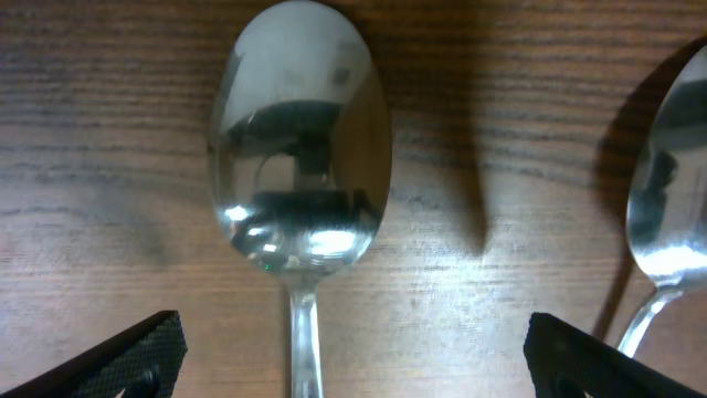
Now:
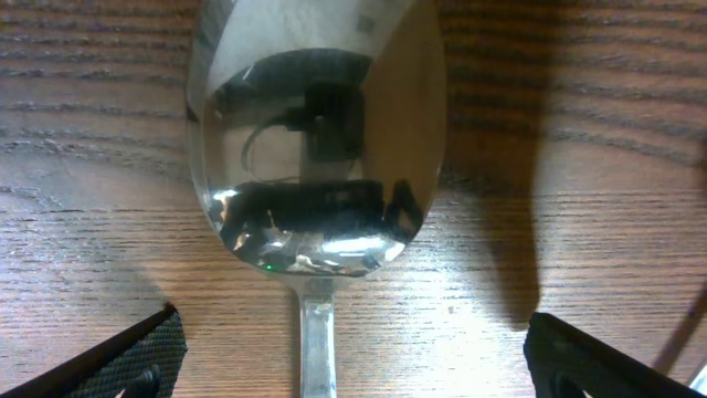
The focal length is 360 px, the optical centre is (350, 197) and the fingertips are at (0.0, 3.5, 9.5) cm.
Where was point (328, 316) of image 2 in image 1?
[313, 306]
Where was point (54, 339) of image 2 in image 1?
[90, 329]
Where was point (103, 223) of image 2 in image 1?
[136, 234]
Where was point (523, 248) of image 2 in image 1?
[466, 251]
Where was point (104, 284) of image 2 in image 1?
[133, 283]
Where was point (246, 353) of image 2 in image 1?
[247, 342]
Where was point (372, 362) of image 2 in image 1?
[352, 348]
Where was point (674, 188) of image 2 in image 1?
[577, 204]
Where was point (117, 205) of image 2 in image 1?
[148, 220]
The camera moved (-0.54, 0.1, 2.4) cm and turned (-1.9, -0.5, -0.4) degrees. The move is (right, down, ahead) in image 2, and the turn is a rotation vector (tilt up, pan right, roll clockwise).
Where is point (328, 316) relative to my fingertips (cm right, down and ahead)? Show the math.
Match in image 1: (313, 306)
Lens distortion: small
Without the rotation = (313, 306) rotated by (1.9, 0.5, 0.4) degrees = (316, 293)
Parallax in y = 293 - 316 = -23 px
Pixels from centre = 293 - 197 = 96 px
Depth = (focal length × move down - pixels from centre × move ahead) / parallax = (360 × 0.1 - 96 × 2.4) / (-23) = (36 - 230.4) / (-23) = -194.4 / (-23) = 8.5 cm
Right of the camera = (x - centre x) × depth / focal length = (328 - 350) × 8.5 / 360 = -0.5 cm
Down from the camera = (y - centre y) × depth / focal length = (316 - 197) × 8.5 / 360 = 2.8 cm
From the fingertips = (right, down, depth) - fingertips = (-0.5, 2.8, 8.5) - (0.0, 3.5, 9.5) = (-0.5, -0.7, -1.0) cm
If I closed now, would that point be between the fingertips? maybe
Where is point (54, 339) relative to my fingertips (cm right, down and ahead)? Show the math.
Match in image 1: (90, 329)
Lens distortion: small
Without the rotation = (90, 329) rotated by (1.9, 0.5, 0.4) degrees = (97, 313)
Parallax in x = 97 - 54 = 43 px
Pixels from centre = 97 - 350 = -253 px
Depth = (focal length × move right - pixels from centre × move ahead) / parallax = (360 × (-0.54) - (-253) × 2.4) / 43 = (-194.4 - (-607.2)) / 43 = 412.8 / 43 = 9.6 cm
Right of the camera = (x - centre x) × depth / focal length = (54 - 350) × 9.6 / 360 = -7.9 cm
Down from the camera = (y - centre y) × depth / focal length = (339 - 197) × 9.6 / 360 = 3.8 cm
From the fingertips = (right, down, depth) - fingertips = (-7.9, 3.8, 9.6) - (0.0, 3.5, 9.5) = (-7.9, 0.3, 0.1) cm
If I closed now, would that point be between the fingertips? no
